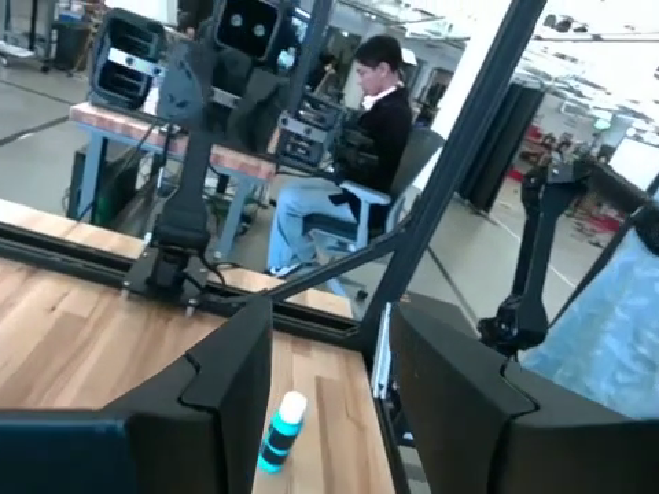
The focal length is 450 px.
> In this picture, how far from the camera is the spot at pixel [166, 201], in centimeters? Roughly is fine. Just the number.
67
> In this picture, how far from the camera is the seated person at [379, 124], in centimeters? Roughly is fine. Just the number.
171
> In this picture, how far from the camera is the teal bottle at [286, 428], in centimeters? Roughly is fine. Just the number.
48
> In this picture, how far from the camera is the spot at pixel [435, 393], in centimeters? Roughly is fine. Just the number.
8
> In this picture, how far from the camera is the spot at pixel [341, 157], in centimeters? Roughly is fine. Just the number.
177
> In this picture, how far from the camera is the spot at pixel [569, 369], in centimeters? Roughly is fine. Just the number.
234
